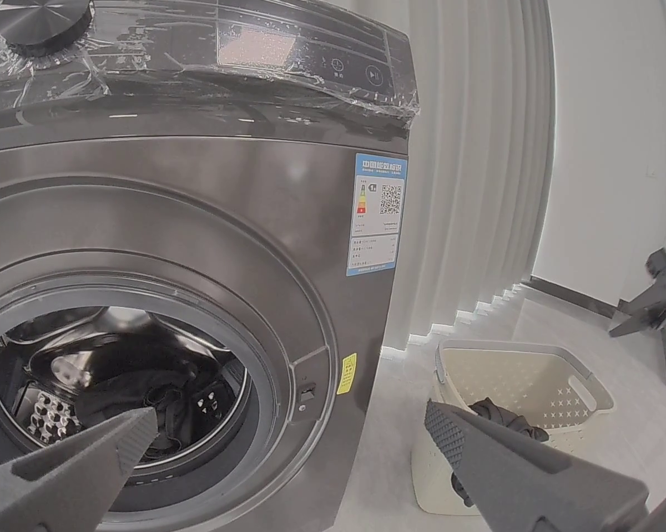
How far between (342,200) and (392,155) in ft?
0.23

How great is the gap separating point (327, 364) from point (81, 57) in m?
0.32

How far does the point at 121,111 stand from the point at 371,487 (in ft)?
2.71

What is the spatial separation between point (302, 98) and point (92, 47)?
0.14 metres

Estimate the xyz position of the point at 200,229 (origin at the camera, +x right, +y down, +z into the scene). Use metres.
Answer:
(-0.090, -0.026, 0.183)

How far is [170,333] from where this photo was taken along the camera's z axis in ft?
1.54

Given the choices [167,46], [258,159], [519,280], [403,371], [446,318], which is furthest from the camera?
[519,280]

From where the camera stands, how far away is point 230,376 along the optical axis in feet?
1.62

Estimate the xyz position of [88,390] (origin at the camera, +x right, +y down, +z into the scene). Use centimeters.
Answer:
(-43.1, 23.2, 37.8)

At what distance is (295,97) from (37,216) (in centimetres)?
18.9

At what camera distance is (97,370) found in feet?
1.34

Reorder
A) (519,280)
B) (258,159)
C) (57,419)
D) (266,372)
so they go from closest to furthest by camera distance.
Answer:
1. (258,159)
2. (266,372)
3. (57,419)
4. (519,280)

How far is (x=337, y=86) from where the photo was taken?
0.19m

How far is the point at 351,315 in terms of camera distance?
28.7 cm

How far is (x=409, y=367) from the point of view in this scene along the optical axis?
1.10 m

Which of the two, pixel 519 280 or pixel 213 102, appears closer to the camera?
pixel 213 102

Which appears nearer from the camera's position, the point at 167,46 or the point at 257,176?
the point at 167,46

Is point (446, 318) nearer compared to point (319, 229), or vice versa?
point (319, 229)

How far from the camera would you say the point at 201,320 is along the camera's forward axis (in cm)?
20.4

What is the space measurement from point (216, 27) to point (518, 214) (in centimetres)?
188.7

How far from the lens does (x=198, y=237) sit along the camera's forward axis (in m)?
0.18

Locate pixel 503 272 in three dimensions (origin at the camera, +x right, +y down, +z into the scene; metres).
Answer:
(1.058, 0.039, 1.692)

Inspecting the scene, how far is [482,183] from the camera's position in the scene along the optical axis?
118.0 centimetres
